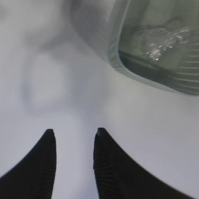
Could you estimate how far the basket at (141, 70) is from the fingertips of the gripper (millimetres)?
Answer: 262 mm
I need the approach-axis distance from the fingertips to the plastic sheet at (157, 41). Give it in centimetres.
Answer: 21.3 cm
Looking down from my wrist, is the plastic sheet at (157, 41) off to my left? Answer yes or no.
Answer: No
